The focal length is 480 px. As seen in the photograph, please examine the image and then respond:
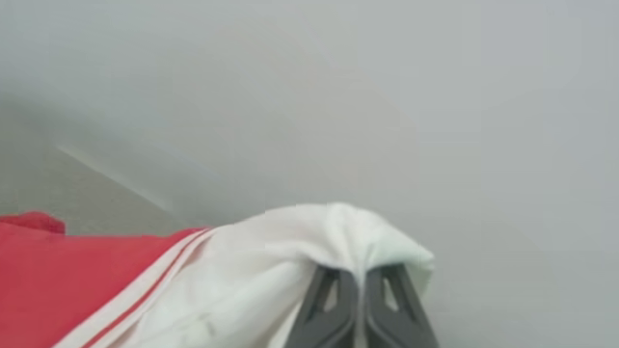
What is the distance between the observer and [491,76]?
0.476 metres

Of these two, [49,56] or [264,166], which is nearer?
[264,166]

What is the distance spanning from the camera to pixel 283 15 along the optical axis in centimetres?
56.4

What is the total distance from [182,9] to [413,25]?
300 mm

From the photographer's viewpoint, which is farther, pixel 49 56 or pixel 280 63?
pixel 49 56

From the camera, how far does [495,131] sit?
0.495 meters

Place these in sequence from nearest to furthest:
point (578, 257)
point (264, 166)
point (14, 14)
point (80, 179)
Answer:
point (578, 257) < point (80, 179) < point (264, 166) < point (14, 14)

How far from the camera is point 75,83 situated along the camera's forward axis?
30.91 inches

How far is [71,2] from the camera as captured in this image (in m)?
0.714

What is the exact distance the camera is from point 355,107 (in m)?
0.565

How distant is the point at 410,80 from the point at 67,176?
0.403 m

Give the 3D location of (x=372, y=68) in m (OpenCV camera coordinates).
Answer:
(0.071, -0.117, 0.536)

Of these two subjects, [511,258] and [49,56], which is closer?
[511,258]

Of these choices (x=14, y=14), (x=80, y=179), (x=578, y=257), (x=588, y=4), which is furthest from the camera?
(x=14, y=14)

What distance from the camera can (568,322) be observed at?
53.7 cm

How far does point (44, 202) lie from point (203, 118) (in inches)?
9.48

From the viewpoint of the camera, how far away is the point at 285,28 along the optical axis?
0.568 m

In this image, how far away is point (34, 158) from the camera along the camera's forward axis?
0.575m

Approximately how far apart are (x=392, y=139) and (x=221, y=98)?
244 millimetres

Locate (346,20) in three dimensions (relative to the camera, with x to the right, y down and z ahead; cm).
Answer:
(4.1, -16.6, 52.9)

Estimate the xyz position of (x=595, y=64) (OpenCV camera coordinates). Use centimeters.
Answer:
(26.7, -10.4, 42.5)

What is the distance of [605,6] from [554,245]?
25.3 cm

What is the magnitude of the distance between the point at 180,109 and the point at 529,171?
476mm
